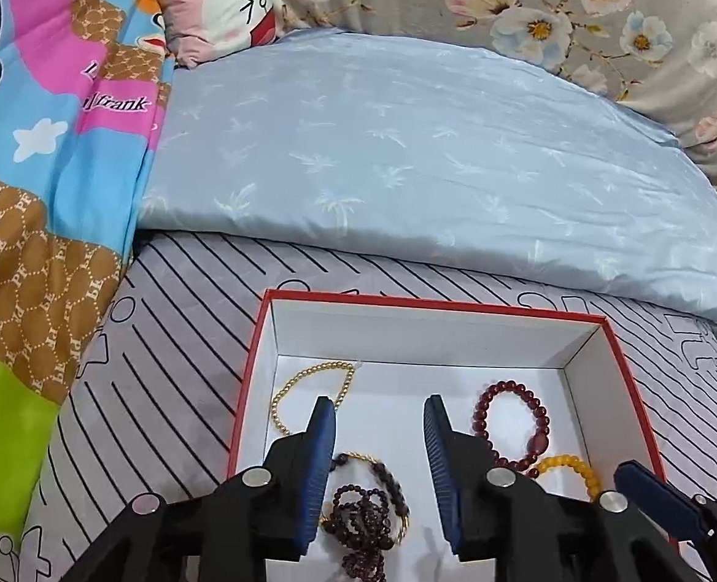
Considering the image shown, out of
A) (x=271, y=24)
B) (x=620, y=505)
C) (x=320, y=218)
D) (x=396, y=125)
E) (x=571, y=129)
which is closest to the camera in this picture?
(x=620, y=505)

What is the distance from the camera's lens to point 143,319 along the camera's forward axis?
25.6 centimetres

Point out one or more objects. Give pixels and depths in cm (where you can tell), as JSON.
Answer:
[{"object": "dark bead string", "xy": [366, 523]}, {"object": "red-edged white box", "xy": [587, 342], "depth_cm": 23.9}, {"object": "red bead bracelet", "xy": [513, 422]}, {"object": "yellow bead bracelet", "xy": [573, 464]}, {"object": "thin gold bead chain", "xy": [310, 385]}, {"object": "blue quilt", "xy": [439, 155], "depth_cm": 40.7}]

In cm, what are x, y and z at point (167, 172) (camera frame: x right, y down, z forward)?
(-18.9, -11.9, 32.8)

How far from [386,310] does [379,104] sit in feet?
1.29

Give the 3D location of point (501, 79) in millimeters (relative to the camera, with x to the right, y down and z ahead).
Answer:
(326, -501, 740)

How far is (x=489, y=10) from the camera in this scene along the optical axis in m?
0.72

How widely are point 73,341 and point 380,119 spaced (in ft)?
1.40

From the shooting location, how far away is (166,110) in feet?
1.41

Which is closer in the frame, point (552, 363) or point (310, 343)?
point (310, 343)

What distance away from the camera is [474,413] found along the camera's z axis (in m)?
0.23

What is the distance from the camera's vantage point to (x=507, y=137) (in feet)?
1.61

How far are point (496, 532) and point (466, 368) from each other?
0.20 m

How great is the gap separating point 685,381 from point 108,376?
0.51 m

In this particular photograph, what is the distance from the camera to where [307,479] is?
81 mm

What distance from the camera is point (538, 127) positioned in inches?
21.97

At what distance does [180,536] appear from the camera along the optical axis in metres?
0.06

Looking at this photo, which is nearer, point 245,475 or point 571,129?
point 245,475
